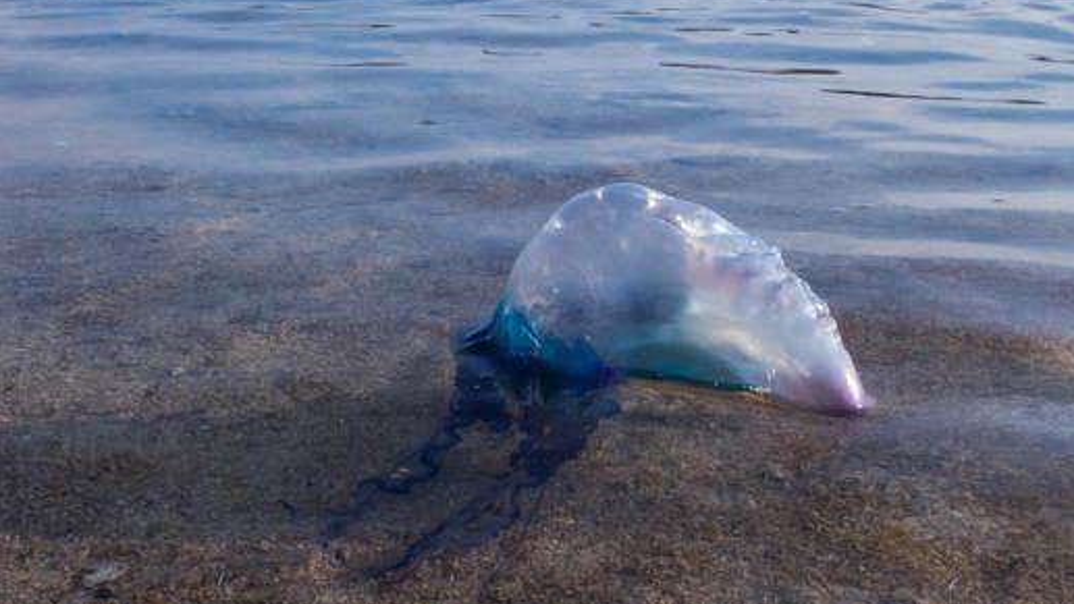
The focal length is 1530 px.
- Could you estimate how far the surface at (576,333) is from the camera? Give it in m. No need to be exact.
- 0.71m
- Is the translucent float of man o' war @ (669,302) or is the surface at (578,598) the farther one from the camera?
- the translucent float of man o' war @ (669,302)
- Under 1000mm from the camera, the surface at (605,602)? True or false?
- true
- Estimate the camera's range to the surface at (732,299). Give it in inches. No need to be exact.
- 27in
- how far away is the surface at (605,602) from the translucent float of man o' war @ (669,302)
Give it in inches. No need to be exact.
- 8in
